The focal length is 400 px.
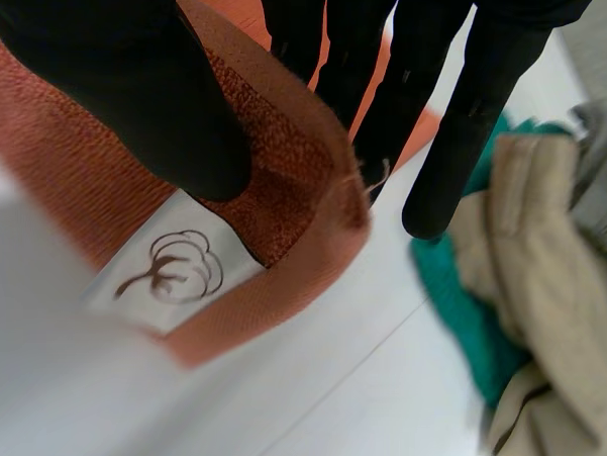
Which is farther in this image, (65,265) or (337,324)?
(337,324)

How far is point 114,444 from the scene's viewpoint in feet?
0.661

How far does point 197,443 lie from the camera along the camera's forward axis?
0.220m

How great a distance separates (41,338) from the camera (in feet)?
0.631

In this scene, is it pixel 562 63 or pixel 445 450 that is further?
pixel 562 63

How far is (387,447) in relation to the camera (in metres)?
0.278

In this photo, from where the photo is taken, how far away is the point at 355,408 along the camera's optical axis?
0.269 meters

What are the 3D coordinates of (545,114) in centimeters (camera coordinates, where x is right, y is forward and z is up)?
(28.8, 46.9, 13.4)

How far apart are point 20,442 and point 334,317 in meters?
0.180

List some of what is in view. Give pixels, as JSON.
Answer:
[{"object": "white label", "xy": [175, 269]}]

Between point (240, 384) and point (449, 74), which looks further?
point (449, 74)

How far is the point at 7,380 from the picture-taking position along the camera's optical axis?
185mm

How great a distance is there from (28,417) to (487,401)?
31.9 cm

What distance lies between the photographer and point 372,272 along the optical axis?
0.287 metres

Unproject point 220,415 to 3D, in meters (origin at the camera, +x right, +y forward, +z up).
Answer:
(-0.048, 0.228, -0.107)

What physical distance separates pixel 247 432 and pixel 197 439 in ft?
0.097

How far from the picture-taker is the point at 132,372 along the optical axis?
0.685ft

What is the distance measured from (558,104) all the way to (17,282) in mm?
587
